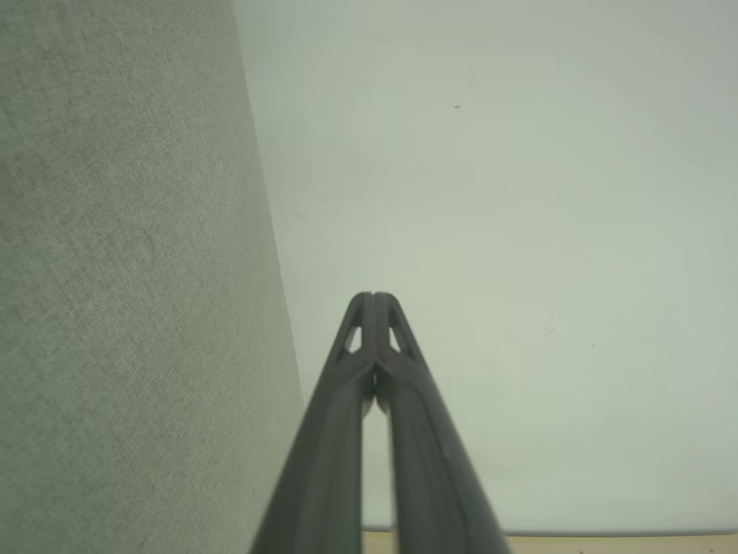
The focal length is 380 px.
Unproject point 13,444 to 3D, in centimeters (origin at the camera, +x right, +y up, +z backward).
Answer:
(-12.7, -6.0, -12.7)

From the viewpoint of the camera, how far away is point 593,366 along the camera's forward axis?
2.634 feet

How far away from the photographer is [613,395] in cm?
85.8

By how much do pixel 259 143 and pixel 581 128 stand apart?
0.477 metres

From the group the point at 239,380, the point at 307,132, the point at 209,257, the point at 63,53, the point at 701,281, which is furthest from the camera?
the point at 701,281

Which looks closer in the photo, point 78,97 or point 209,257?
point 78,97

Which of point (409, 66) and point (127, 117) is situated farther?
point (409, 66)

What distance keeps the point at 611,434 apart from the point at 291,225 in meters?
0.915

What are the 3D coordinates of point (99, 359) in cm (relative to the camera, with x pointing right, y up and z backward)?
(-12.0, -3.7, -16.3)

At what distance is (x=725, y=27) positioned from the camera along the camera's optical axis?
0.459 metres

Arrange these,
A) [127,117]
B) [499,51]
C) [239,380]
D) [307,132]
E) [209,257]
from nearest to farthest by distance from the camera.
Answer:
1. [127,117]
2. [209,257]
3. [239,380]
4. [499,51]
5. [307,132]

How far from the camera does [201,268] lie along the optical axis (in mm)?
248

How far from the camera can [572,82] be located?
51.0 centimetres

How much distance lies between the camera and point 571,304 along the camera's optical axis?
0.719m

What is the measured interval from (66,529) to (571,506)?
4.152ft

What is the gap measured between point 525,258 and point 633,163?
8.38 inches

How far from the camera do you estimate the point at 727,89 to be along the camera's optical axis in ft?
1.643

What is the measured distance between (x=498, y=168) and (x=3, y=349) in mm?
597

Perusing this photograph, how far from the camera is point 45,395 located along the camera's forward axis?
5.47 inches

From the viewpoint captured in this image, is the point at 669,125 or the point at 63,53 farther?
the point at 669,125

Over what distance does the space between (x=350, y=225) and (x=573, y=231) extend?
0.376m

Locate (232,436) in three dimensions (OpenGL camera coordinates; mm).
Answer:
(-115, -135, -317)

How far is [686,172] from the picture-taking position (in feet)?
1.873
